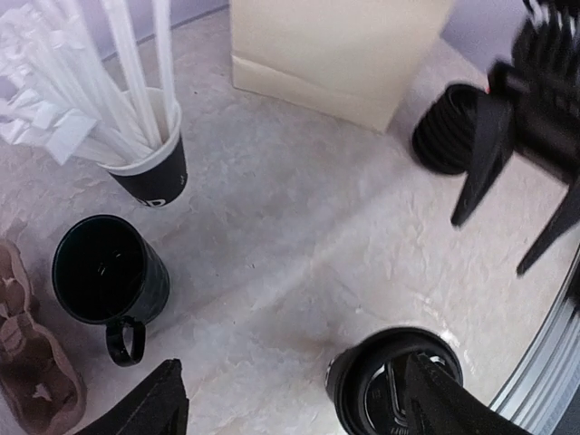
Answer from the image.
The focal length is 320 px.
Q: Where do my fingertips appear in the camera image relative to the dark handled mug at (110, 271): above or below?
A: below
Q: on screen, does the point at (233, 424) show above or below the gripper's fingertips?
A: below
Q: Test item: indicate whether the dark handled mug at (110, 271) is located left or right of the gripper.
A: left
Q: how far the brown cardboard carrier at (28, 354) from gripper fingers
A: 12.0 inches
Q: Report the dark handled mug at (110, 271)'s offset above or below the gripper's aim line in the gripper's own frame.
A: 3.4 inches down
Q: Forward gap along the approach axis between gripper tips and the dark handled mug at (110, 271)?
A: 6.7 inches
